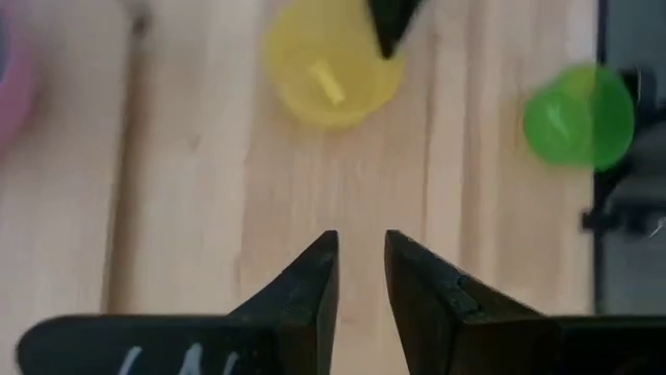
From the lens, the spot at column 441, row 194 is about 14.7 in away.
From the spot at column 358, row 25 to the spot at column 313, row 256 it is 11.7 in.
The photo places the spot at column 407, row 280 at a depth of 3.3 in.
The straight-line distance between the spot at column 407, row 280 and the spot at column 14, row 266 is 12.1 in.
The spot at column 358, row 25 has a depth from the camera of 12.7 in.
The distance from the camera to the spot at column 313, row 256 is 3.3 in.
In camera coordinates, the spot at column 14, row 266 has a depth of 9.8 in.
